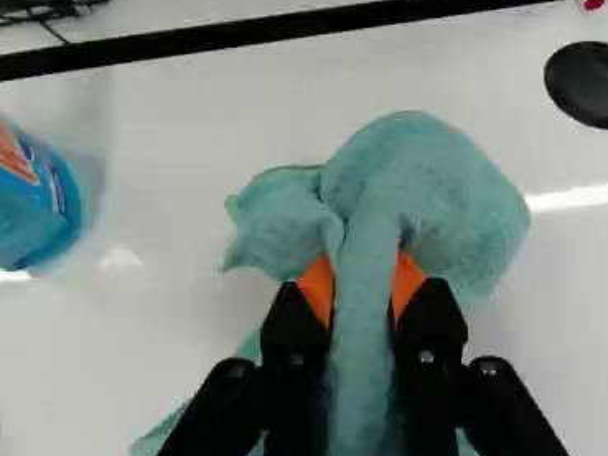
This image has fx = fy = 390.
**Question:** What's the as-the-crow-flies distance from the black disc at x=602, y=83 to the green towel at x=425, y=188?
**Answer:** roughly 238 millimeters

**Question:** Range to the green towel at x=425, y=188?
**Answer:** roughly 162 millimeters

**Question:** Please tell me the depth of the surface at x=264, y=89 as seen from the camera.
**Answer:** roughly 325 millimeters

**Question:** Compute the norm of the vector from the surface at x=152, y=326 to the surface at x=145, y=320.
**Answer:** roughly 7 millimeters

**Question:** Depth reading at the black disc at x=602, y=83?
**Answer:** roughly 277 millimeters

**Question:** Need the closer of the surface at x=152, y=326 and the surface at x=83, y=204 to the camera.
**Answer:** the surface at x=152, y=326

